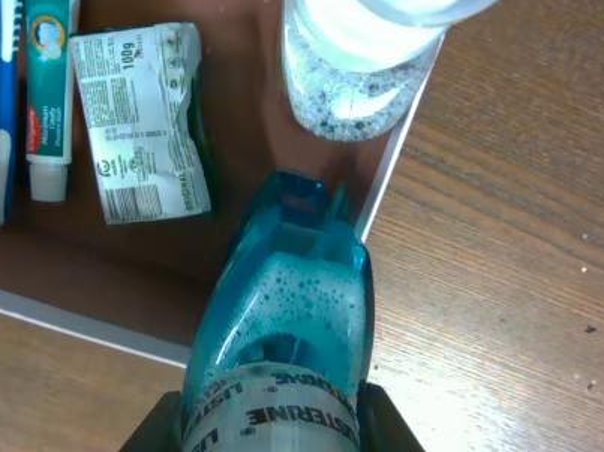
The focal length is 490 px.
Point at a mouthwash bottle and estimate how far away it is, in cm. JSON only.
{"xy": [276, 370], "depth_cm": 8.8}
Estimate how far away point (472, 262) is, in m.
0.262
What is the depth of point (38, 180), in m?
0.237
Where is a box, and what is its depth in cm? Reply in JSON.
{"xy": [110, 285], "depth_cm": 22.9}
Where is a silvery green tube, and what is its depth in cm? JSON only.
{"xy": [50, 9], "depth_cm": 22.0}
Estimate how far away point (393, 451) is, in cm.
6.8
